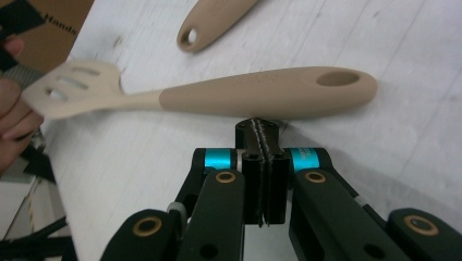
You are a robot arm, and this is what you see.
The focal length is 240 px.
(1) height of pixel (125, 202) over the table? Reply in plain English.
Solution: It's 0.0 cm up.
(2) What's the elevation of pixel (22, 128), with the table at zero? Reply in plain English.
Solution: Its height is 4.3 cm.
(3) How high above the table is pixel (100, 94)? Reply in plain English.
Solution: Its height is 1.5 cm.
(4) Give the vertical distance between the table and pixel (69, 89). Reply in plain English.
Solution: Its height is 2.9 cm.
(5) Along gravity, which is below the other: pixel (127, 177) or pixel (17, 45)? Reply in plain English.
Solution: It's pixel (127, 177).
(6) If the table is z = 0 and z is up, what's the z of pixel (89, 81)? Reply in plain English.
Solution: It's 1.8 cm up.
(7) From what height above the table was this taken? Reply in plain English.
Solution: The camera is at 9.3 cm.
